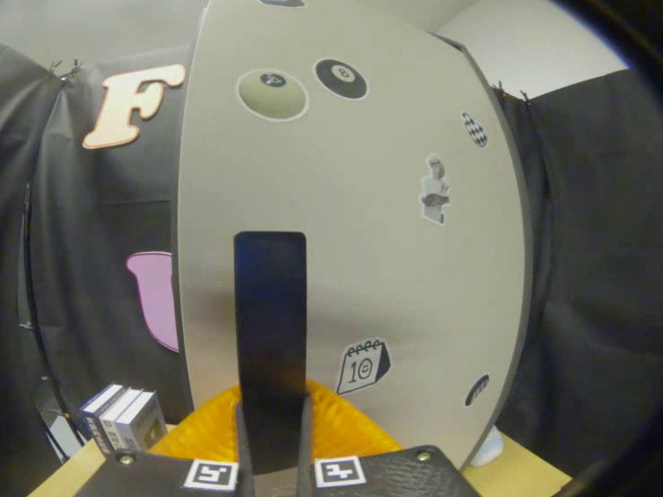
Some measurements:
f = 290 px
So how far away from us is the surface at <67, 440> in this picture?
0.348 m
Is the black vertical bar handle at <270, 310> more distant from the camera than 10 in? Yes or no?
no
